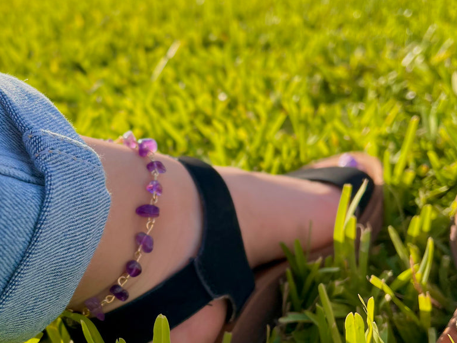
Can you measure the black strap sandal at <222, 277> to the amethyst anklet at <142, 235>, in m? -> 0.051 m
